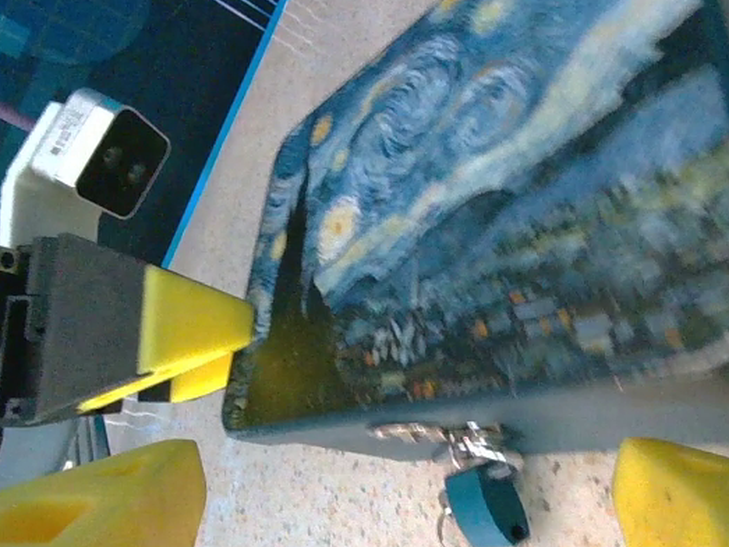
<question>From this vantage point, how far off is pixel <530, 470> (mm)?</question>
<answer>173 mm</answer>
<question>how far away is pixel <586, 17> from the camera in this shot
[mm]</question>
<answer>110 mm</answer>
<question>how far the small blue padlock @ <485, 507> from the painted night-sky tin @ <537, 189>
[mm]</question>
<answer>95 mm</answer>
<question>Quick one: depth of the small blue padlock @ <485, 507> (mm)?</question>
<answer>153 mm</answer>
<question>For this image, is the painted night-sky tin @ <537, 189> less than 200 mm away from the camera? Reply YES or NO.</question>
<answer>YES</answer>
